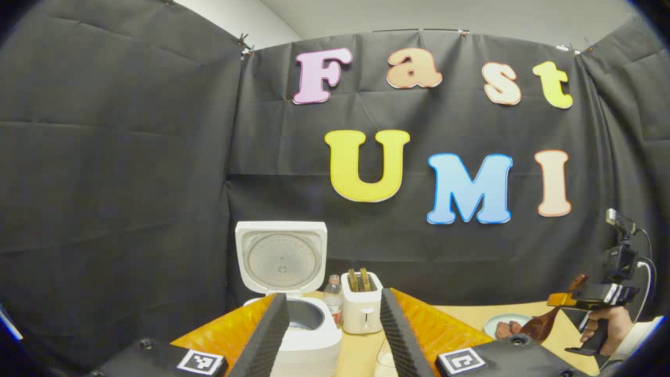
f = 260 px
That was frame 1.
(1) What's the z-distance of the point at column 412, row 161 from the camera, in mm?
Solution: 1021
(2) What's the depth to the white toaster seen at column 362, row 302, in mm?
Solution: 694
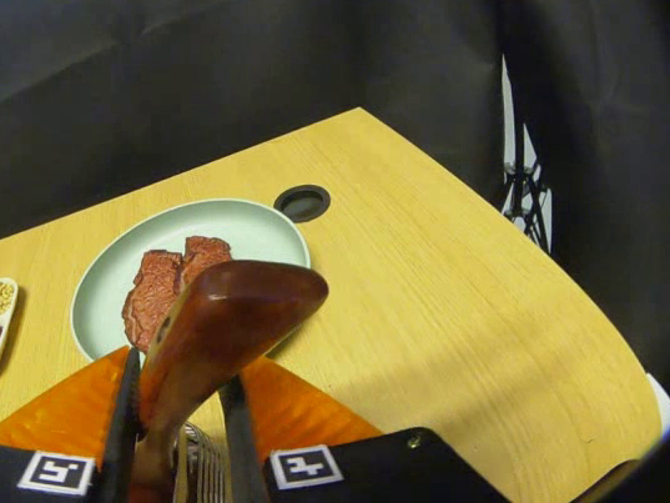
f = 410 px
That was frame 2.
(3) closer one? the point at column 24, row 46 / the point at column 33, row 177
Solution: point at column 24, row 46
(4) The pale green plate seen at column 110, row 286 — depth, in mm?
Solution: 311
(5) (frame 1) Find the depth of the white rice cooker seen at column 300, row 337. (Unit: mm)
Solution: 465
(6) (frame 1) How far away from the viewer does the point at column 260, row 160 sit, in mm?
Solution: 1229
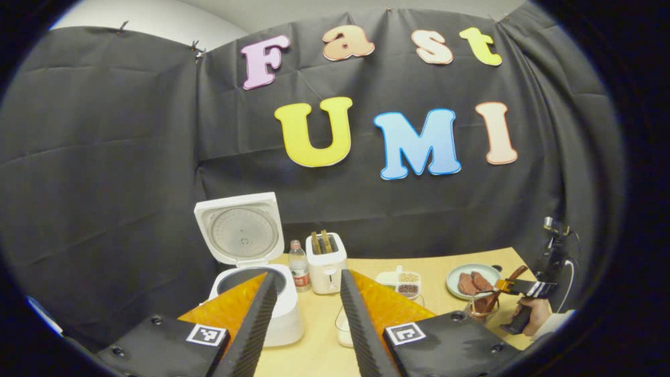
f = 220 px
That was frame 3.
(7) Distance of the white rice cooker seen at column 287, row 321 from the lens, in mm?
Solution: 401
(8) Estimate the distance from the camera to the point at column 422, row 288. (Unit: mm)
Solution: 651
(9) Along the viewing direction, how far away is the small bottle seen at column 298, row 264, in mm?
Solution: 696
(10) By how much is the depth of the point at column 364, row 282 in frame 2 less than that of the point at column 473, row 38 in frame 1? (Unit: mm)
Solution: 565
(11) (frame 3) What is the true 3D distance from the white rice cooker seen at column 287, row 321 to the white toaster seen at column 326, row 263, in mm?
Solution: 279
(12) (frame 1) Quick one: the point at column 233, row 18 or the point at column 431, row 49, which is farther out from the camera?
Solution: point at column 233, row 18
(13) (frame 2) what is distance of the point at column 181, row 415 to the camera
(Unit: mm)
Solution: 107
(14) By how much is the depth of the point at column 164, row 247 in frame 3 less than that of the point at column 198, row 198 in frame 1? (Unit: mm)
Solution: 300
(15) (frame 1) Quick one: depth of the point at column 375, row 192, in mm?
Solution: 1050
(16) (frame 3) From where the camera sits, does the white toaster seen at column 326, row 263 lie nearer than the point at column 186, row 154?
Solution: yes
